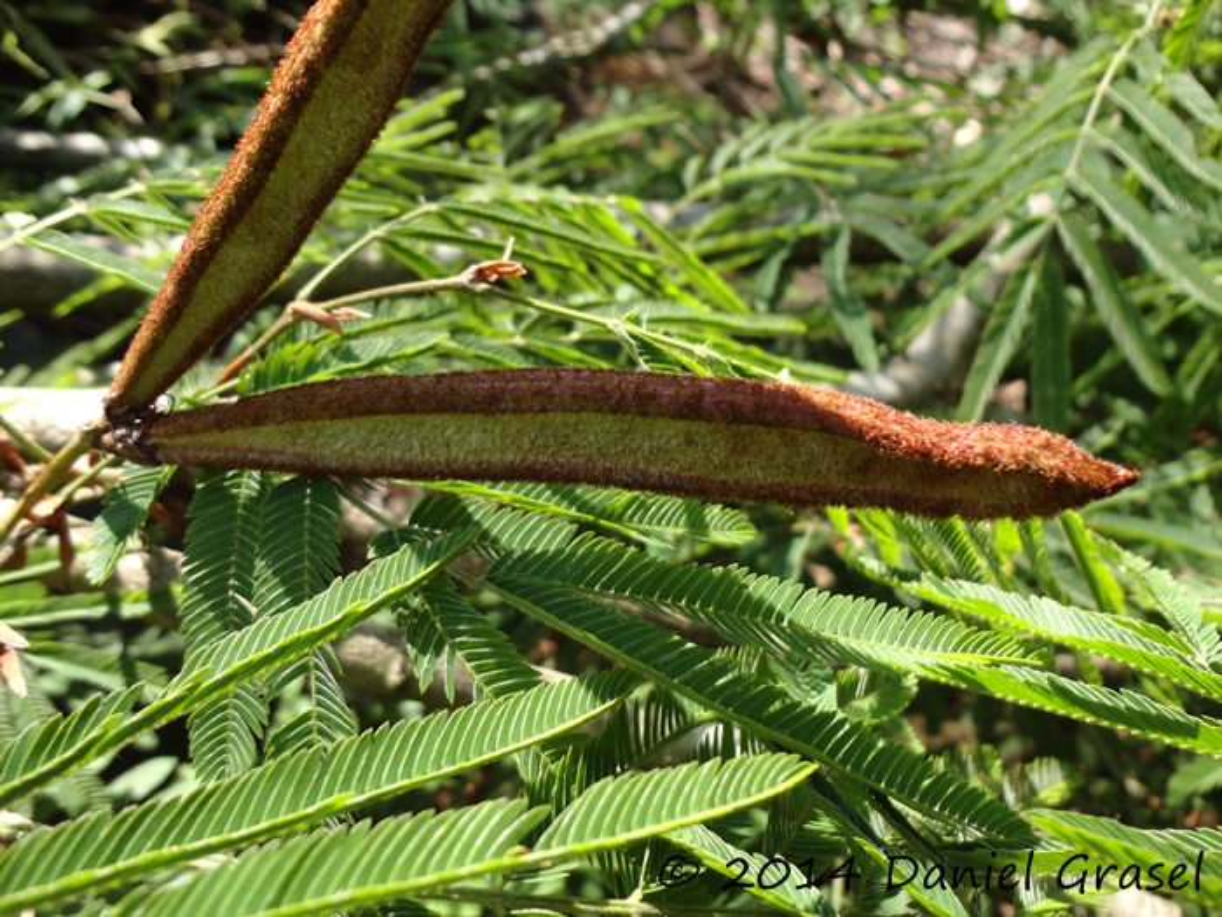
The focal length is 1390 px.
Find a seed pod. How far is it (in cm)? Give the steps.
Position in the image: (639, 439)
Opposite edges: (116, 432), (1135, 474)
Apparent size = √((1135 − 116)² + (474 − 432)²) = 1020 px
Physical size ≈ 10.1 cm
Depth = focal length × physical size ÷ apparent size = 1390 × 10.1 ÷ 1020 = 13.8 cm
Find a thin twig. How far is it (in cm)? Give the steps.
Position in the image: (412, 289)
Opposite edges: (217, 376), (517, 264)
Apparent size = √((517 − 217)² + (376 − 264)²) = 320 px
Physical size ≈ 3.9 cm
Depth = focal length × physical size ÷ apparent size = 1390 × 3.9 ÷ 320 = 16.9 cm
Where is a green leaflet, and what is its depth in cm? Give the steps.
Position in the image: (760, 706)
Opposite edges: (487, 580), (1027, 832)
Apparent size = √((1027 − 487)² + (832 − 580)²) = 596 px
Physical size ≈ 6.1 cm
Depth = focal length × physical size ÷ apparent size = 1390 × 6.1 ÷ 596 = 14.2 cm
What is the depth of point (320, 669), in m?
0.145
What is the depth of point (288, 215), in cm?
13.3
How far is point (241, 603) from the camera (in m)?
0.152
